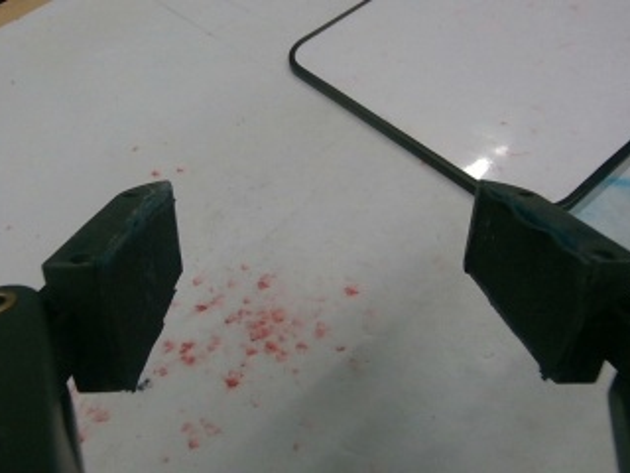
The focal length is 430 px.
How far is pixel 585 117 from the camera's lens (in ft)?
0.58

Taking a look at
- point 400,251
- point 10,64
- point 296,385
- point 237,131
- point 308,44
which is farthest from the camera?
point 10,64

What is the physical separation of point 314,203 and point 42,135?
16.3 cm

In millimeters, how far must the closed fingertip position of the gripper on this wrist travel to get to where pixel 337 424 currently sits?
65

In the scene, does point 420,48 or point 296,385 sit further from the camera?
point 420,48

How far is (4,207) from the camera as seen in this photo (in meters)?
0.20

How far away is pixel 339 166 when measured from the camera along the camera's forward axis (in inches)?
7.25

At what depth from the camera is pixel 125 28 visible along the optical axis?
10.96 inches

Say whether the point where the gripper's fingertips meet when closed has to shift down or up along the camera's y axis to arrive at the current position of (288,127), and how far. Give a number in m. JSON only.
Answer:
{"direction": "up", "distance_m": 0.047}

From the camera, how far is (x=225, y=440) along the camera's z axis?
13.1 cm

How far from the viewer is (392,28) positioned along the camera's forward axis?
0.23 meters

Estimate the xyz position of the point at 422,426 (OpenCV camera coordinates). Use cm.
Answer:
(3.1, 5.6, 12.5)

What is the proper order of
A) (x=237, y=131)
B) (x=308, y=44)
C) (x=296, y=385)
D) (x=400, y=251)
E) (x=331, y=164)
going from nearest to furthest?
(x=296, y=385) → (x=400, y=251) → (x=331, y=164) → (x=237, y=131) → (x=308, y=44)

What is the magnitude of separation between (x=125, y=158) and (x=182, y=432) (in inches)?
5.31

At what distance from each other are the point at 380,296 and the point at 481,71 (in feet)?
0.40

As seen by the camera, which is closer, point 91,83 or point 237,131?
point 237,131

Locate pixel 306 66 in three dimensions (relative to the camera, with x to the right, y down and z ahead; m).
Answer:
(-0.005, -0.089, 0.223)

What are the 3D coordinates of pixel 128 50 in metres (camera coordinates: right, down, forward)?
(-0.116, -0.116, 0.262)

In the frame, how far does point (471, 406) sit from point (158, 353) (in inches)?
4.10

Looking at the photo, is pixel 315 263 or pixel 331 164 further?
pixel 331 164

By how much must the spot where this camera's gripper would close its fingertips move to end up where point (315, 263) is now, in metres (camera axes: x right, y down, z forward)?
(-0.001, 0.014, 0.052)

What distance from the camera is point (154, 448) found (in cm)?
13.2

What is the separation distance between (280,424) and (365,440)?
0.085 ft

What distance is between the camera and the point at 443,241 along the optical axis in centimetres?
15.8

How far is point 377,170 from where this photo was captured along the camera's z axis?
0.591 ft

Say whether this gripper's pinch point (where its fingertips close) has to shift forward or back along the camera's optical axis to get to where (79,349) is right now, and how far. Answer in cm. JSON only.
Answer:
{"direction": "back", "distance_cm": 3.4}

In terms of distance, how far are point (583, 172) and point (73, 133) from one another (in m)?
0.24
